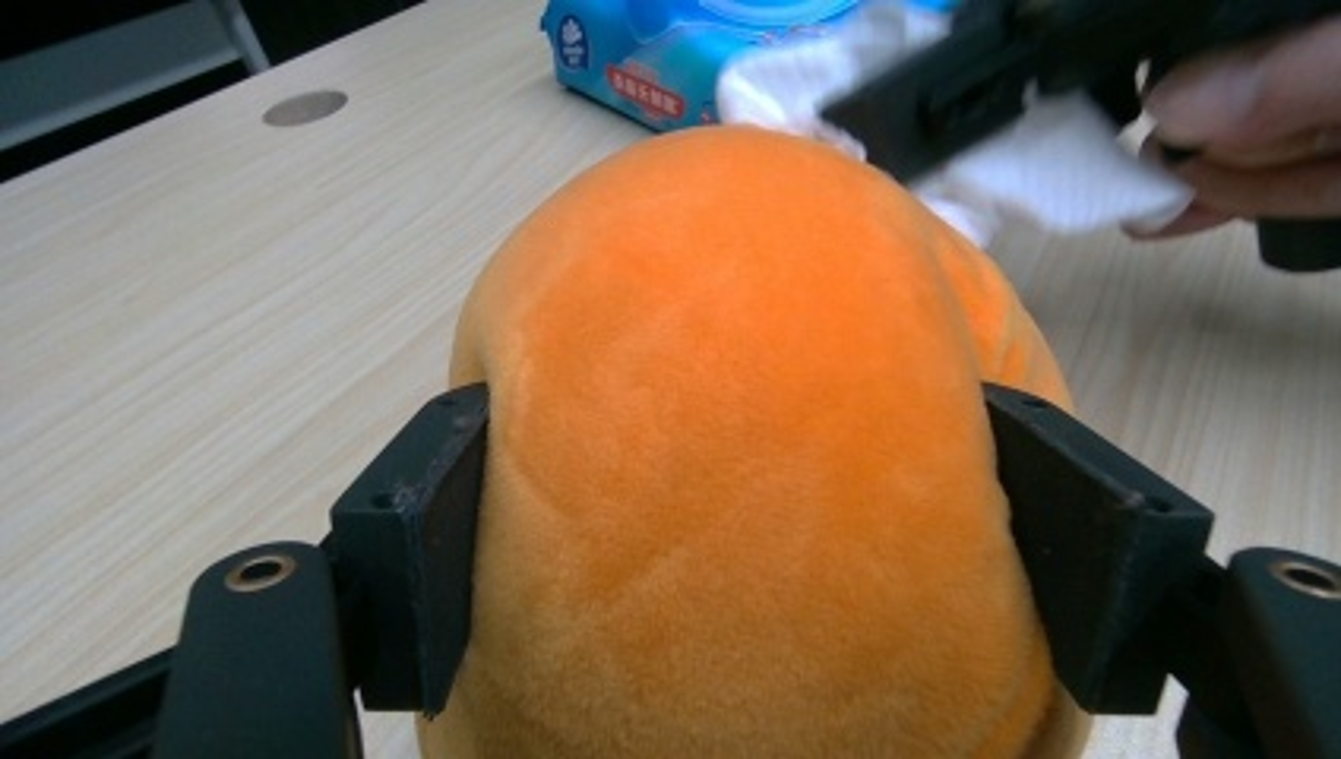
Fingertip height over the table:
7.5 cm
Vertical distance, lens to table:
16.1 cm
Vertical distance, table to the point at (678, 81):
3.6 cm
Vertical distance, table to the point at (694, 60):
4.7 cm
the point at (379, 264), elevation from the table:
0.0 cm
